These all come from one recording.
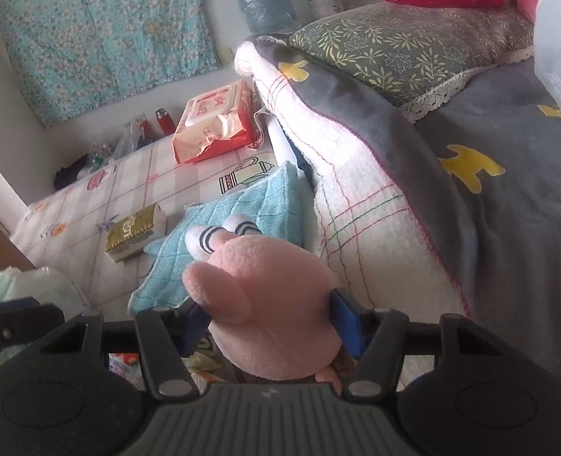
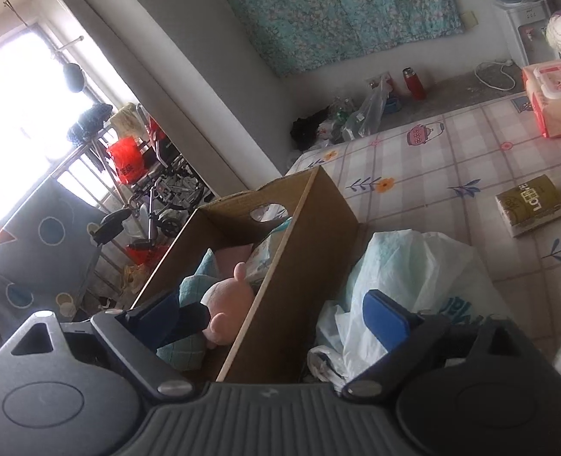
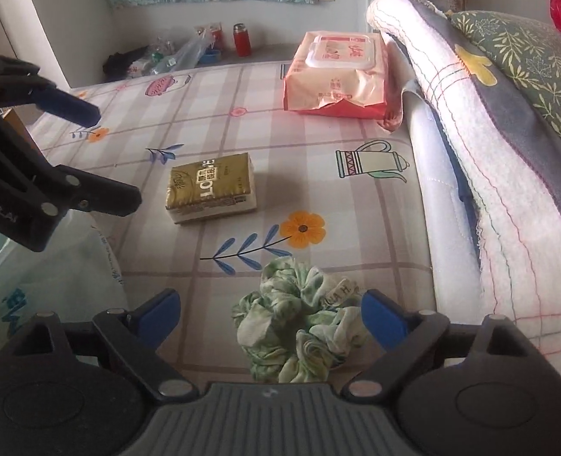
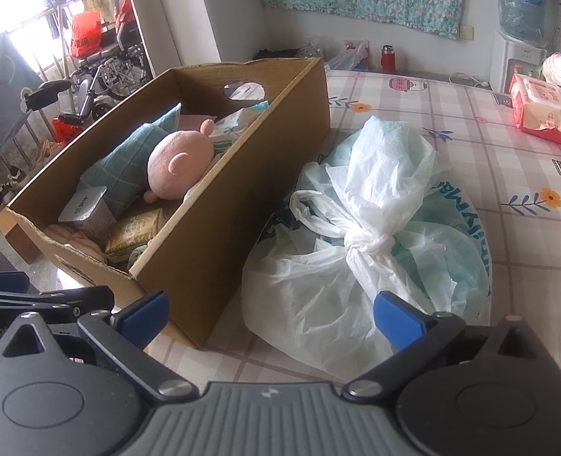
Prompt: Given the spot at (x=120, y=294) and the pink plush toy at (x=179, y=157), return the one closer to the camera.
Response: The spot at (x=120, y=294).

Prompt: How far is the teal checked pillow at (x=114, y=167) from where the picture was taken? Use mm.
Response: Around 396 mm.

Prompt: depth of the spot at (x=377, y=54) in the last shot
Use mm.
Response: Around 1719 mm.

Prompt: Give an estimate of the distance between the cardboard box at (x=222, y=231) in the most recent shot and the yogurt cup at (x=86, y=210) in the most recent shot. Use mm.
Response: Around 217 mm.

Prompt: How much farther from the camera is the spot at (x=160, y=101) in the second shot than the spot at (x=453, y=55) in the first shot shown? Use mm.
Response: 1268 mm.

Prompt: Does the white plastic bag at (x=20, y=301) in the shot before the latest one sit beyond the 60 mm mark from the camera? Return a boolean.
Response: True

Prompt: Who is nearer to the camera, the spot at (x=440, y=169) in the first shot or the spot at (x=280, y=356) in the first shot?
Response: The spot at (x=280, y=356) in the first shot.

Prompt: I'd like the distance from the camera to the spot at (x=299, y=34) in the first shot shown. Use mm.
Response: Around 460 mm.

